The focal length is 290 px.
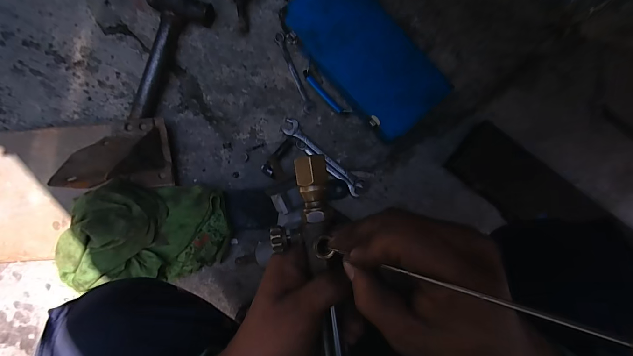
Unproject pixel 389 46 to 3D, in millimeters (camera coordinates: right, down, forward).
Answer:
(128, -232, 513)

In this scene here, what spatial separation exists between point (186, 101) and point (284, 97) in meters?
0.21

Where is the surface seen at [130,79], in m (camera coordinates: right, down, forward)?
(-0.394, -0.208, 0.613)

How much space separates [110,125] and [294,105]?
14.21 inches

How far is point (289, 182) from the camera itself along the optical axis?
601 mm

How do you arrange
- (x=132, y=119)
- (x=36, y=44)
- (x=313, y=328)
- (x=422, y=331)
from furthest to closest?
(x=36, y=44) → (x=132, y=119) → (x=313, y=328) → (x=422, y=331)

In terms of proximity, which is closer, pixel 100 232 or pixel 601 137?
pixel 100 232

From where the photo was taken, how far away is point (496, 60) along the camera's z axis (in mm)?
580

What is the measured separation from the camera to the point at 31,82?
0.62m

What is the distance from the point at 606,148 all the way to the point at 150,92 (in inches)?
35.69

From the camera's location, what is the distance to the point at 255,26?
1.900ft

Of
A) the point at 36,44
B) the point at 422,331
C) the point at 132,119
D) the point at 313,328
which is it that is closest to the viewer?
the point at 422,331

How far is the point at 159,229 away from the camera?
57.8 centimetres

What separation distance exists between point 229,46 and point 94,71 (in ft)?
1.00

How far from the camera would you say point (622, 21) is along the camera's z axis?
17.4 centimetres

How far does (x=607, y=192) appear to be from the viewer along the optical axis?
60.3 centimetres

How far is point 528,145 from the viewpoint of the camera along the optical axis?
629mm

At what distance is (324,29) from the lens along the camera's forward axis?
20.58 inches

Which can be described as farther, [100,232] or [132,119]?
[132,119]

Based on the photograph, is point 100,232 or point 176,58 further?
point 176,58

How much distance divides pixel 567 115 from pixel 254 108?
0.64 metres

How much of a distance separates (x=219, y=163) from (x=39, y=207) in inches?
14.50

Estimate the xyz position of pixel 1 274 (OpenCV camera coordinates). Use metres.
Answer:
(-0.673, 0.207, 0.619)
